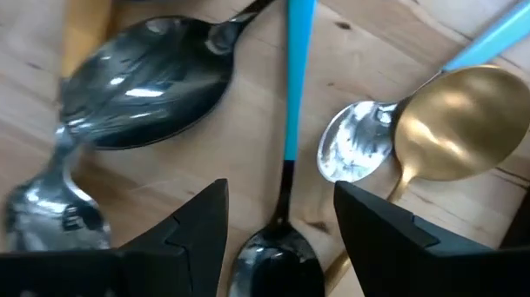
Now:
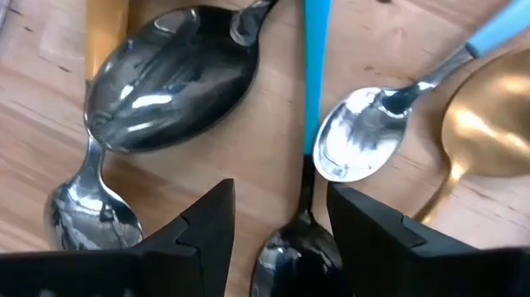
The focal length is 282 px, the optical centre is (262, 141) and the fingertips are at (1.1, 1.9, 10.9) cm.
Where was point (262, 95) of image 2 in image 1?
[235, 103]
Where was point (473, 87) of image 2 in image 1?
[421, 101]
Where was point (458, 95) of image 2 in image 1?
[408, 108]
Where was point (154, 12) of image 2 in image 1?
[137, 18]
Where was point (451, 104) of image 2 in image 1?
[403, 115]
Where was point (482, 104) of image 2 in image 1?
[428, 116]
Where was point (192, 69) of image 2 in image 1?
[178, 69]
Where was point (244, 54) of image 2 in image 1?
[222, 62]
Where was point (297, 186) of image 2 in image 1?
[274, 190]
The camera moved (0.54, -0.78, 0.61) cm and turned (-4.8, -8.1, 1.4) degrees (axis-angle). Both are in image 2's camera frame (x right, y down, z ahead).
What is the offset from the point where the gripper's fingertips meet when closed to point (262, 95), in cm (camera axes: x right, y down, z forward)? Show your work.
Match in image 1: (235, 103)
Lens distortion: small
Without the rotation = (235, 103) rotated by (4.8, 8.1, -1.4) degrees = (274, 79)
Disparity in y = 79 - 95 = -16 px
Pixels from centre = 79 - 141 = -62 px
Depth = (focal length * move down - pixels from centre * move ahead) / disparity = (282 * (-0.78) - (-62) * 0.61) / (-16) = (-219.96 - (-37.82)) / (-16) = -182.14 / (-16) = 11.4 cm
Right of the camera = (x - centre x) * depth / focal length = (262 - 262) * 11.4 / 282 = 0.0 cm
Down from the camera = (y - centre y) * depth / focal length = (95 - 141) * 11.4 / 282 = -1.9 cm
From the fingertips = (right, down, depth) - fingertips = (0.0, -1.9, 11.4) - (1.1, 1.9, 10.9) = (-1.1, -3.8, 0.5) cm
Between the fingers? no
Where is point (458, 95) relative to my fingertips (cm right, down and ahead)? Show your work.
Match in image 1: (408, 108)
Lens distortion: small
Without the rotation = (408, 108) rotated by (4.8, 8.1, -1.4) degrees = (464, 75)
Disparity in y = 75 - 95 = -20 px
Pixels from centre = 75 - 141 = -66 px
Depth = (focal length * move down - pixels from centre * move ahead) / disparity = (282 * (-0.78) - (-66) * 0.61) / (-20) = (-219.96 - (-40.26)) / (-20) = -179.7 / (-20) = 9.0 cm
Right of the camera = (x - centre x) * depth / focal length = (458 - 262) * 9.0 / 282 = 6.3 cm
Down from the camera = (y - centre y) * depth / focal length = (95 - 141) * 9.0 / 282 = -1.5 cm
From the fingertips = (right, down, depth) - fingertips = (6.3, -1.5, 9.0) - (1.1, 1.9, 10.9) = (5.2, -3.4, -1.9) cm
Between the fingers? no
